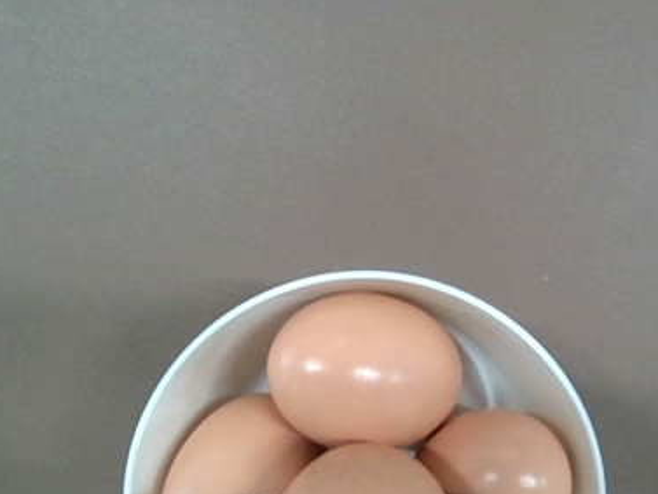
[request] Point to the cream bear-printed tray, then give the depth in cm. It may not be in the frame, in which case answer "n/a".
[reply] n/a
[request] At which pixel can you see a bowl, and how far away, in cm? It may not be in the frame, in which case answer "n/a".
[reply] (557, 379), 16.3 centimetres
